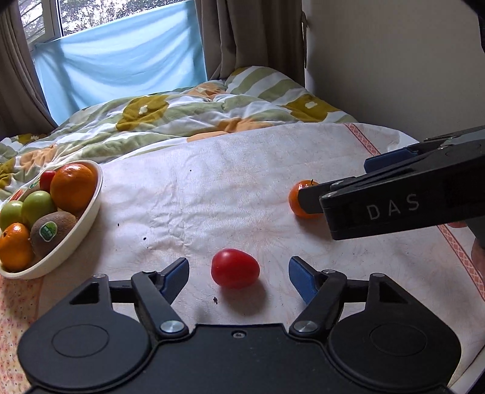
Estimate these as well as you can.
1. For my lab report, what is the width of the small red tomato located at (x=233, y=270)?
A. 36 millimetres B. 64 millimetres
A. 36 millimetres
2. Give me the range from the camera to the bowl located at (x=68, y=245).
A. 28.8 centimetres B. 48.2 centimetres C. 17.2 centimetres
C. 17.2 centimetres
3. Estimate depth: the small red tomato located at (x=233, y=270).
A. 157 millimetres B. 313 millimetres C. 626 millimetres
A. 157 millimetres
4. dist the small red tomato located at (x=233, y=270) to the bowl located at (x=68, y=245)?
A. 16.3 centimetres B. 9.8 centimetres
A. 16.3 centimetres
